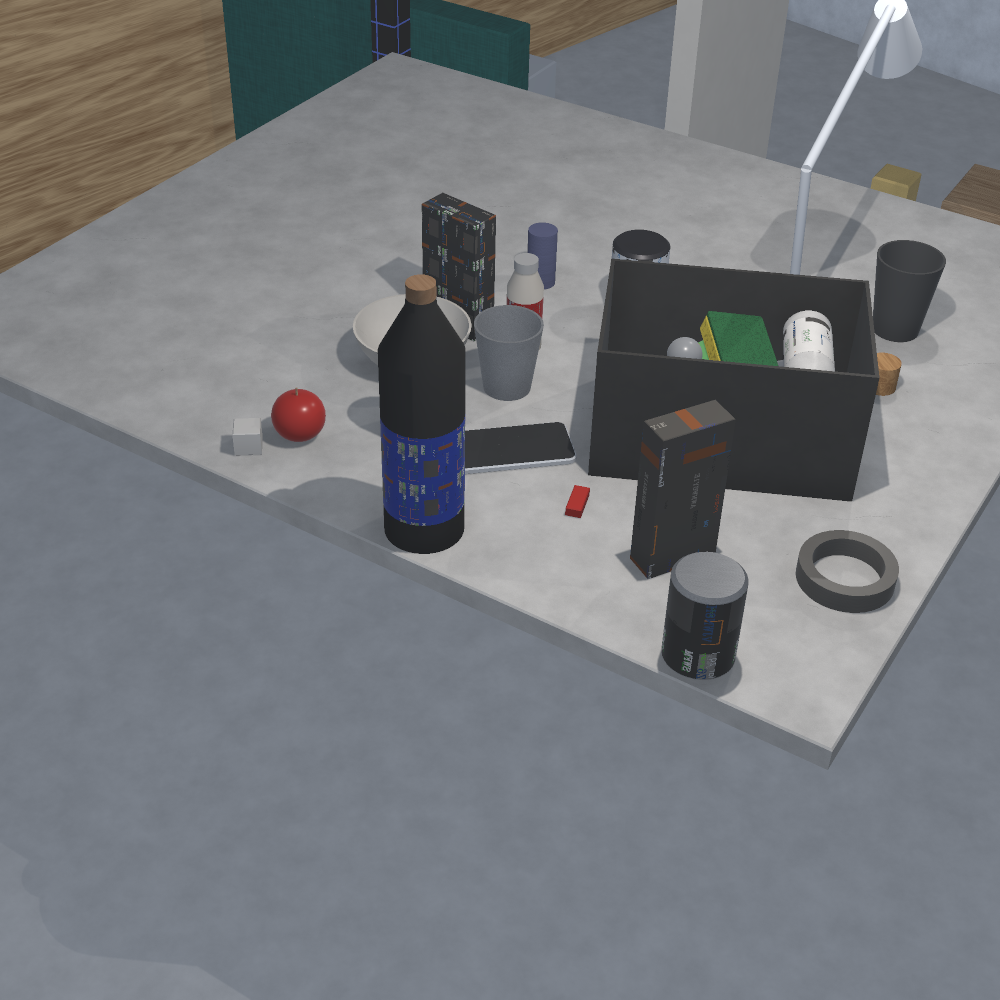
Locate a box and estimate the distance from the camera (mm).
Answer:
[680, 486], 1514 mm

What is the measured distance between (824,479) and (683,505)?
0.226 meters

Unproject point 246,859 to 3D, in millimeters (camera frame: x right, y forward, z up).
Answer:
(-390, 2297, -554)

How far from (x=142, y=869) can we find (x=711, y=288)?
125.0cm

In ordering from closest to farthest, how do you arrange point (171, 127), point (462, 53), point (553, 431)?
1. point (553, 431)
2. point (462, 53)
3. point (171, 127)

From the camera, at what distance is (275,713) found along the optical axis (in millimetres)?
2530

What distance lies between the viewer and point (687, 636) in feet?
4.699

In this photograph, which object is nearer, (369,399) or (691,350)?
(691,350)

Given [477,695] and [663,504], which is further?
[477,695]

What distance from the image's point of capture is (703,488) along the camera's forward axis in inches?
60.36

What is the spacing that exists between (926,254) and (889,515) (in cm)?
43.7

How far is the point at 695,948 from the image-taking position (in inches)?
86.28

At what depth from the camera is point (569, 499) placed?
1661mm

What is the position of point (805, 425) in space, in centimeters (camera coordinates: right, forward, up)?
(33.4, 163.1, 8.1)

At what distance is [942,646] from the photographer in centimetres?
268.8

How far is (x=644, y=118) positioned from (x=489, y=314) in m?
2.720

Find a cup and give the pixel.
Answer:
(904, 287)

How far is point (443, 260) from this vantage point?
188.5 centimetres

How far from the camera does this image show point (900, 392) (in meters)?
1.856
